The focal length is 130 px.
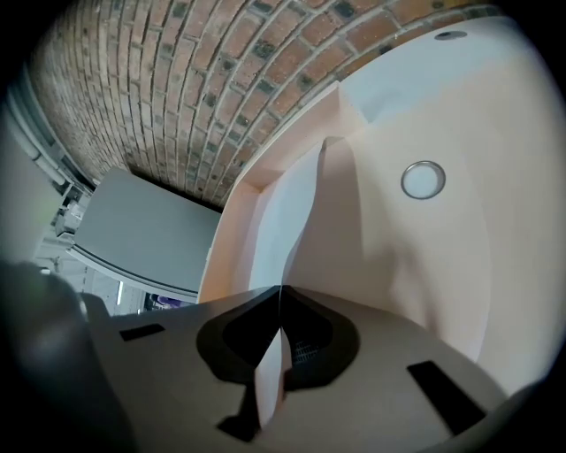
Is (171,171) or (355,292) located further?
(171,171)

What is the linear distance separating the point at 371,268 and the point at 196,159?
2.218 ft

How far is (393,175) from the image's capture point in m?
0.078

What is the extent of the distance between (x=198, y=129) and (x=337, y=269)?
21.73 inches

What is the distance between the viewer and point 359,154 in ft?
0.354

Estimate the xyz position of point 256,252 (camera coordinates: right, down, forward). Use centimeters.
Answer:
(-4.1, 4.2, 18.9)

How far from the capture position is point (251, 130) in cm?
35.7

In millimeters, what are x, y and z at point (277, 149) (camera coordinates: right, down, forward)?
(-8, -86, 142)

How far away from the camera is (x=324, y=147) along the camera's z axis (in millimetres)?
146

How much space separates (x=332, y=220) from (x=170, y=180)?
3.104ft

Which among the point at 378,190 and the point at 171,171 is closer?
the point at 378,190

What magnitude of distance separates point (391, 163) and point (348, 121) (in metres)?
0.063

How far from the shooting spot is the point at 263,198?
0.221 meters

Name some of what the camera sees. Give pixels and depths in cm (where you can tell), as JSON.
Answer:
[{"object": "round metal snap", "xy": [423, 180]}, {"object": "sheet", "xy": [279, 217], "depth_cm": 17.1}]

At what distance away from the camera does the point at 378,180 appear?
0.087 m

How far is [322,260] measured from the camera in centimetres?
11.9

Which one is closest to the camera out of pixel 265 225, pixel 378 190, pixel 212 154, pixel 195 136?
pixel 378 190

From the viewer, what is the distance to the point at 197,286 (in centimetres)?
62.4
